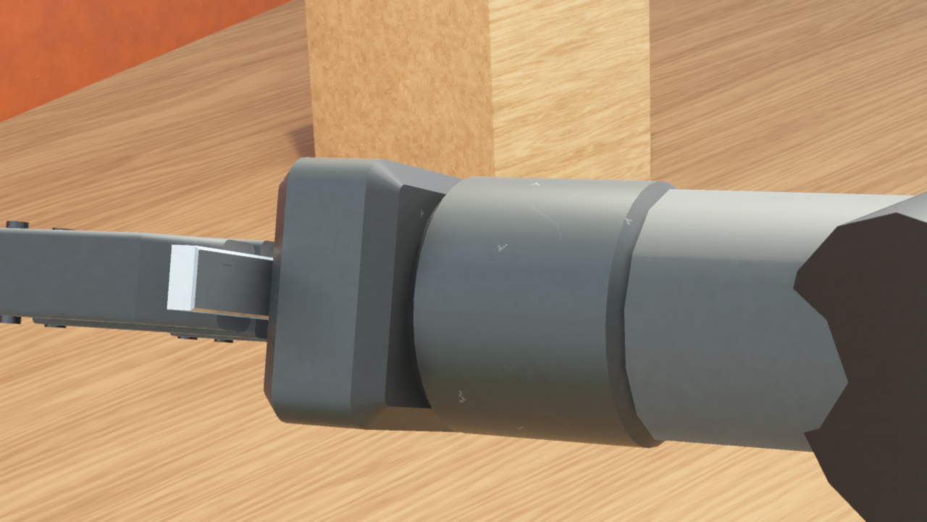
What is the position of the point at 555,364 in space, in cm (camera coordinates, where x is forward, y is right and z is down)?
(41.4, 1.7, 1.9)

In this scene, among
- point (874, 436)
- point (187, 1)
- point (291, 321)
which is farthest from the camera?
point (187, 1)

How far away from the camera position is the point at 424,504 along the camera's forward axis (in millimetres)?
2627

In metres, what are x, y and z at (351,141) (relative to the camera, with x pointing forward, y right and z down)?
(3.509, -0.173, -0.186)

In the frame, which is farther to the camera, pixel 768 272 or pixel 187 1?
pixel 187 1

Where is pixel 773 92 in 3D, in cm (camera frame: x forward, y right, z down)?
(399.0, 54.7, -29.7)

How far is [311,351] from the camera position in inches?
16.71

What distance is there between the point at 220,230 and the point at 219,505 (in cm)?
89.5

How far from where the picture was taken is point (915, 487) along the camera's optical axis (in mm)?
385

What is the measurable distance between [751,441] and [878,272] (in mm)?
49

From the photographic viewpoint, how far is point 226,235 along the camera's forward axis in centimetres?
344.8

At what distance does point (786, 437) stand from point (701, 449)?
7.689 ft

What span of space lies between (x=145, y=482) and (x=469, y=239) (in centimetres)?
233.0

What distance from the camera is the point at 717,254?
40.3cm

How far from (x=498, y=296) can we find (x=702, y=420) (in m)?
0.044

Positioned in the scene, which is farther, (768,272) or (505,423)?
(505,423)

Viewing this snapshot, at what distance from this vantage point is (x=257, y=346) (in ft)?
10.041

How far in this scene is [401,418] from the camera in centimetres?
43.3

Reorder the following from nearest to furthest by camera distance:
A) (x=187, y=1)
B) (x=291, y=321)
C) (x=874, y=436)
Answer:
1. (x=874, y=436)
2. (x=291, y=321)
3. (x=187, y=1)

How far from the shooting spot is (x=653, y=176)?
142.41 inches

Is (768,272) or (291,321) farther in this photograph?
(291,321)

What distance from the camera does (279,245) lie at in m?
0.431

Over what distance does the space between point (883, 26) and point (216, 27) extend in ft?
4.265
